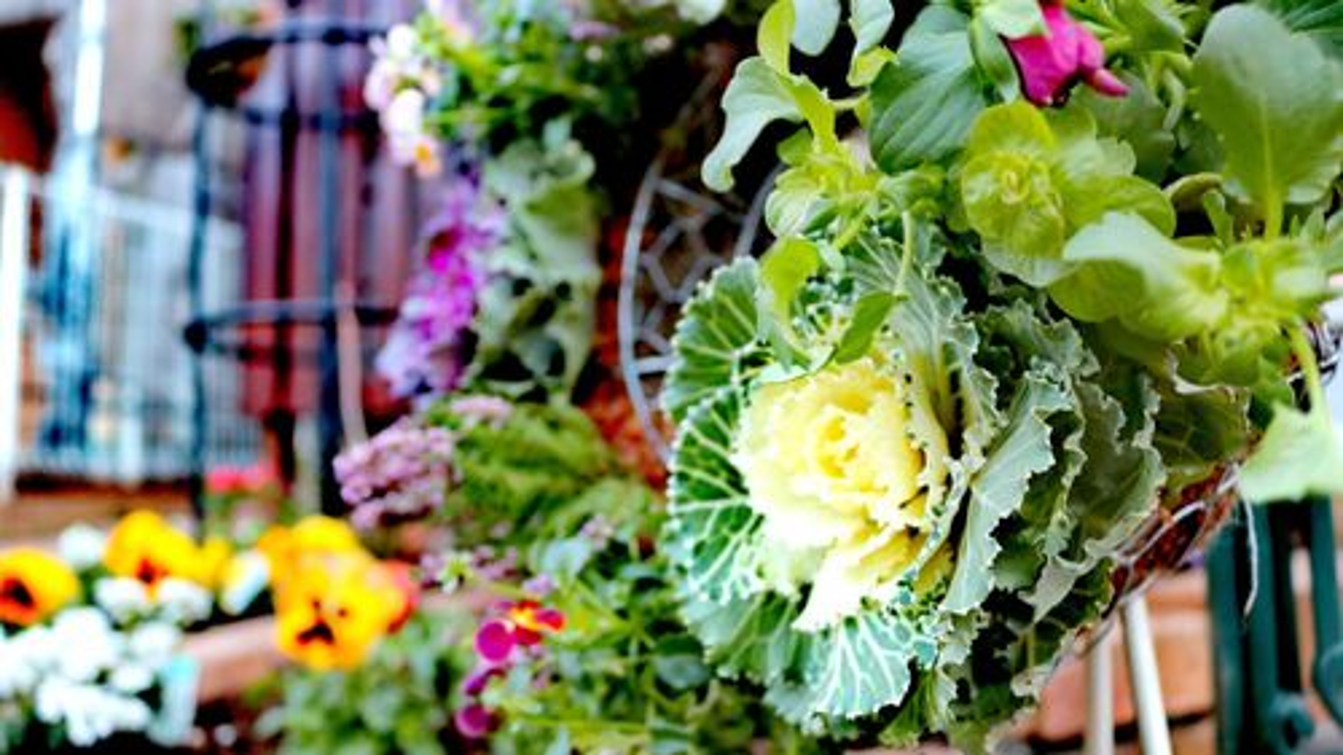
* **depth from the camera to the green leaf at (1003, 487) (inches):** 29.5
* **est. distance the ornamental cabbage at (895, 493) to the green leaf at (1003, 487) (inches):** 2.7
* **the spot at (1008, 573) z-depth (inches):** 30.1
